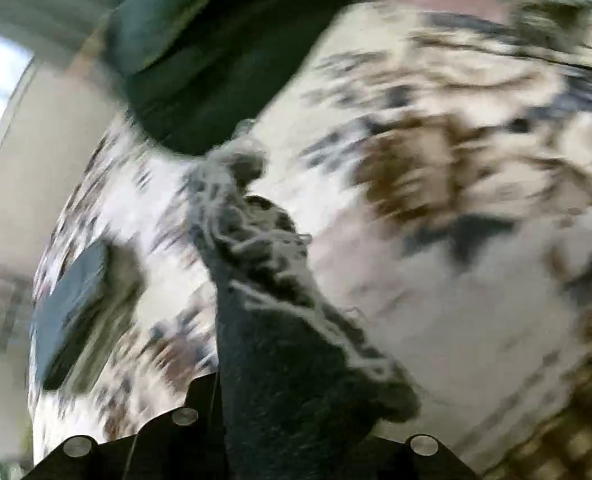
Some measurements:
<question>what depth is pixel (5, 263) at</question>
<answer>136.5 cm</answer>
<question>Measured from the camera, is pixel (203, 443) farther than pixel (49, 49)?</question>
<answer>no</answer>
<question>How far into the scene is pixel (326, 472), counting from the camera?</question>
<answer>5.5 cm</answer>
<question>quick check: pixel (18, 239) or pixel (7, 51) closer to cam?</question>
<answer>pixel (7, 51)</answer>
<question>Quick one: depth of pixel (35, 107)?</question>
<answer>115.5 cm</answer>
